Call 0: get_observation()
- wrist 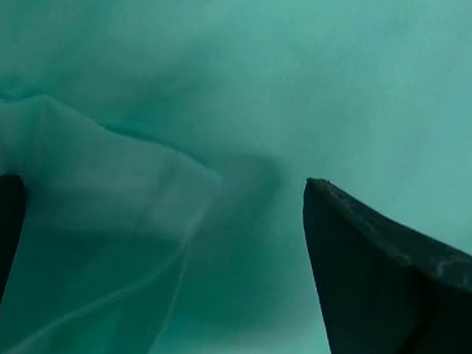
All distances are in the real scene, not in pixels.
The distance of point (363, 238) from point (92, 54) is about 8.3 centimetres.
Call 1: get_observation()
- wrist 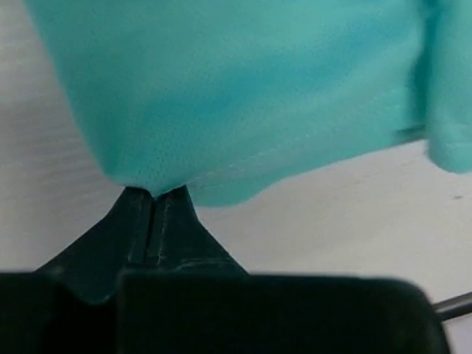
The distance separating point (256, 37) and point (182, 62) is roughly 2.1 centimetres.
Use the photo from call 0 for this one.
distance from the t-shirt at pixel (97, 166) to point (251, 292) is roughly 7.8 centimetres
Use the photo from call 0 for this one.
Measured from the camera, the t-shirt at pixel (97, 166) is 14.5 centimetres away.
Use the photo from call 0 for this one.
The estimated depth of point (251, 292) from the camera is 19.0 centimetres.
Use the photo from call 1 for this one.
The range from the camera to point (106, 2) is 12.3 centimetres.
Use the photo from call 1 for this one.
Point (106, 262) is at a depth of 8.4 centimetres.
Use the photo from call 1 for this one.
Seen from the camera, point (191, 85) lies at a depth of 13.9 centimetres.
